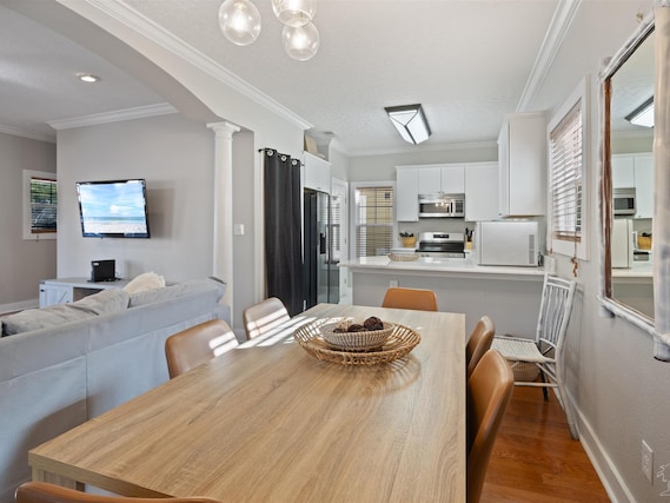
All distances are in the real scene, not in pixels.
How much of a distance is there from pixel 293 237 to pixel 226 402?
352 cm

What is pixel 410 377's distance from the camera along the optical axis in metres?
1.18

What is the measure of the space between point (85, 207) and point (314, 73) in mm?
3420

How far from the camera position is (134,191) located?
172 inches

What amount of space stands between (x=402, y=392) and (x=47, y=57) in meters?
3.90

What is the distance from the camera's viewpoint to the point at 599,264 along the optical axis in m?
1.73

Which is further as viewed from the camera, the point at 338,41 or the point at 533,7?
the point at 338,41

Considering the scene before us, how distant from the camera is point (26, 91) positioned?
391cm

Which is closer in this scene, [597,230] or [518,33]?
[597,230]

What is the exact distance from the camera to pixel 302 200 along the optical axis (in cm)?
470

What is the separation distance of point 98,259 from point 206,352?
423 centimetres

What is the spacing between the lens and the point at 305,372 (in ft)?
4.03

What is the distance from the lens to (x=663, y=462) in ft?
3.91

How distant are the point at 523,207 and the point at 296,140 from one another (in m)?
2.86

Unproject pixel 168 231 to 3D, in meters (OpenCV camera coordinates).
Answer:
(-1.94, -0.24, 4.38)

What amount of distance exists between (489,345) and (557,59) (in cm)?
239

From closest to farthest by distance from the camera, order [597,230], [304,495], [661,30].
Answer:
[304,495] < [661,30] < [597,230]

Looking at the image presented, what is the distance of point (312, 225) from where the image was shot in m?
5.05

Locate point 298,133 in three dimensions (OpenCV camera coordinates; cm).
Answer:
(-47, -152, 477)

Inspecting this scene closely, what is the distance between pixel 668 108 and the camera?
107cm

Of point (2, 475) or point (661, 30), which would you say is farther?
point (2, 475)

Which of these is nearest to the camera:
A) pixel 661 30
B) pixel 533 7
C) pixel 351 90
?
pixel 661 30

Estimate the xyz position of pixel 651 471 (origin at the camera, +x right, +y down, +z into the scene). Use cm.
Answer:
(112, 78, 126)
